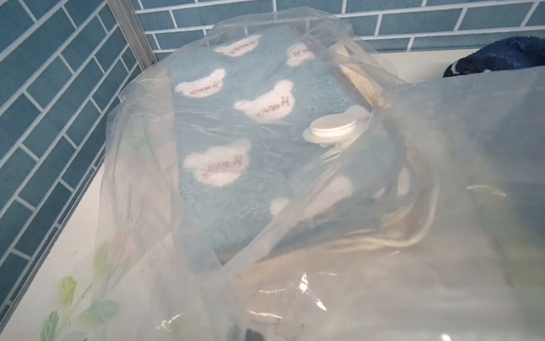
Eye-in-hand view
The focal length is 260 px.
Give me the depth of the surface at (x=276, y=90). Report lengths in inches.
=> 13.0 inches
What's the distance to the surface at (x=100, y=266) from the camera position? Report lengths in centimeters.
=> 31.3 centimeters
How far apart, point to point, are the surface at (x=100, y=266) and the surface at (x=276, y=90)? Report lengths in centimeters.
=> 31.2 centimeters
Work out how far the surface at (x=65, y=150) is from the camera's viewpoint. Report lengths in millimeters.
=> 413 millimeters
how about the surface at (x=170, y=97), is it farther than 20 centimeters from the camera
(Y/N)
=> Y
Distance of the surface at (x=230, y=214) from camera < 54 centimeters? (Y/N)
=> Y
